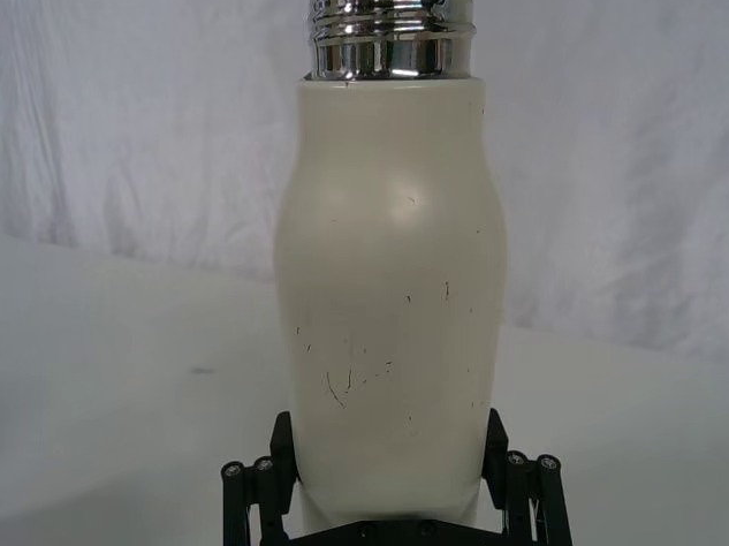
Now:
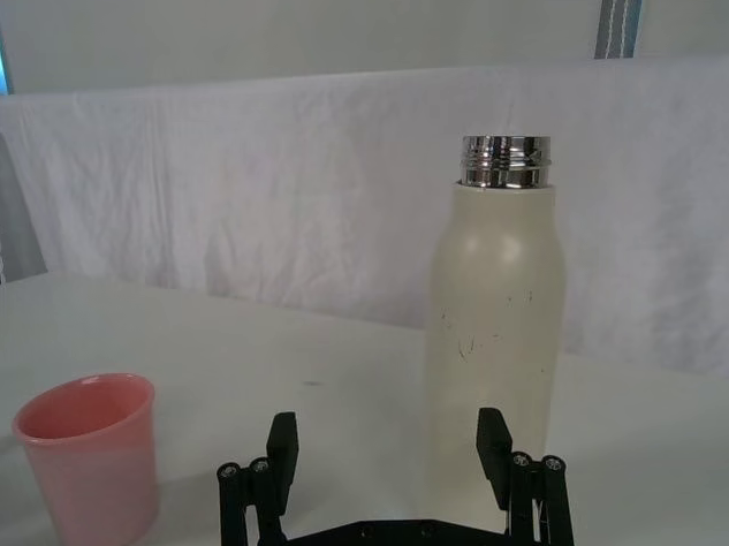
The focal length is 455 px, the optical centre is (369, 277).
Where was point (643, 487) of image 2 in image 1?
[599, 513]
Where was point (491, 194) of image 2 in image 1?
[362, 91]
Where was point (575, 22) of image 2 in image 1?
out of view
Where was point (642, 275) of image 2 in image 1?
[608, 235]
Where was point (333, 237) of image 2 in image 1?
[251, 184]
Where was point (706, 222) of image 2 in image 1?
[686, 173]
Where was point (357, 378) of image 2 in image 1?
[261, 361]
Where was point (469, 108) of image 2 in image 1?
hidden
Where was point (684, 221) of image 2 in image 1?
[661, 171]
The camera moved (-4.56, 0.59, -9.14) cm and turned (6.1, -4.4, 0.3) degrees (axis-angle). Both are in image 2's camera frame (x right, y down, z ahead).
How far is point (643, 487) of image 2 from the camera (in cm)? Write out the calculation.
Match in image 1: (599, 513)
Lens distortion: small
Without the rotation = (599, 513) rotated by (-6.1, 4.4, -0.3) degrees = (664, 590)
Disparity in y = 590 - 487 = 103 px
Pixels from centre = 590 - 277 = 313 px
Depth = (focal length * move down - pixels from centre * move ahead) / disparity = (455 * 0.59 - 313 * (-9.14)) / 103 = (268.45 - (-2860.82)) / 103 = 3129.27 / 103 = 30.4 cm
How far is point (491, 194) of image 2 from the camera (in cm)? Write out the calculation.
Match in image 1: (362, 91)
Lens distortion: small
Without the rotation = (362, 91) rotated by (-6.1, 4.4, -0.3) degrees = (396, 145)
Disparity in x = 396 - 491 = -95 px
Pixels from centre = 396 - 369 = 27 px
Depth = (focal length * move right - pixels from centre * move ahead) / disparity = (455 * (-4.56) - 27 * (-9.14)) / (-95) = (-2074.8 - (-246.78)) / (-95) = -1828.02 / (-95) = 19.2 cm
